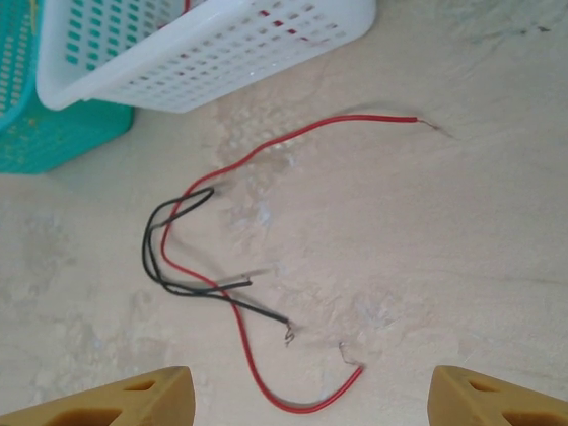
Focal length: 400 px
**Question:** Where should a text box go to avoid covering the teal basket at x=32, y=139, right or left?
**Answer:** Right

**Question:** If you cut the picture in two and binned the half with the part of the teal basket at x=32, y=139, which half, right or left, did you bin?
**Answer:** Left

